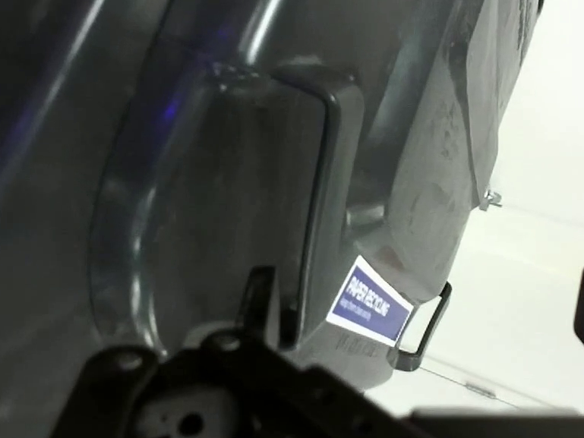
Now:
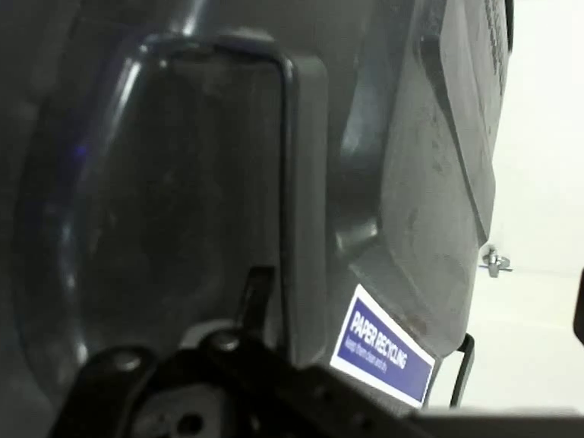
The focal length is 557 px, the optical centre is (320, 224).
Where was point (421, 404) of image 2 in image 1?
[395, 342]
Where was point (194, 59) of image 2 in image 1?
[251, 85]
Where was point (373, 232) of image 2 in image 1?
[379, 216]
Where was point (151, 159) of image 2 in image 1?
[207, 167]
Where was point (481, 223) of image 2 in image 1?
[477, 190]
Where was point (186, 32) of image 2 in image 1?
[248, 62]
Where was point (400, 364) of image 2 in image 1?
[383, 313]
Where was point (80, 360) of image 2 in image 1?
[136, 322]
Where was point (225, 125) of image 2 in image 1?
[270, 138]
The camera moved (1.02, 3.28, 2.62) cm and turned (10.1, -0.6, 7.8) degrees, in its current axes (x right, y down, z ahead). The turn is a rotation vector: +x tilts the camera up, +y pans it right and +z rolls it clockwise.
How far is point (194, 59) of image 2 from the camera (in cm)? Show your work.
Match in image 1: (251, 85)
Lens distortion: small
Corrected for the turn = (251, 85) rotated by (-10.1, 0.6, -7.8) degrees = (247, 196)
Shift in y = 196 − 59 = 137 px
Pixels from centre = 196 − 224 = -28 px
Depth = (focal length × move down − pixels from centre × move ahead) / shift = (557 × 3.28 − (-28) × 2.62) / 137 = (1826.96 − (-73.36)) / 137 = 1900.32 / 137 = 13.9 cm
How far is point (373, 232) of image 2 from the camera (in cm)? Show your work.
Match in image 1: (379, 216)
Lens distortion: small
Corrected for the turn = (379, 216) rotated by (-10.1, 0.6, -7.8) degrees = (391, 306)
Shift in y = 306 − 232 = 74 px
Pixels from centre = 306 − 224 = 82 px
Depth = (focal length × move down − pixels from centre × move ahead) / shift = (557 × 3.28 − 82 × 2.62) / 74 = (1826.96 − 214.84) / 74 = 1612.12 / 74 = 21.8 cm
